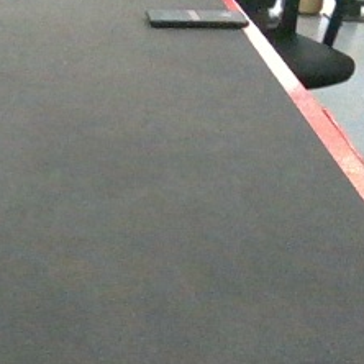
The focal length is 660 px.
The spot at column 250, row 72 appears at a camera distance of 0.974m.
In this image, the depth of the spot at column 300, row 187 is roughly 0.664m.
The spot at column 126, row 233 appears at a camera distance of 0.550m.
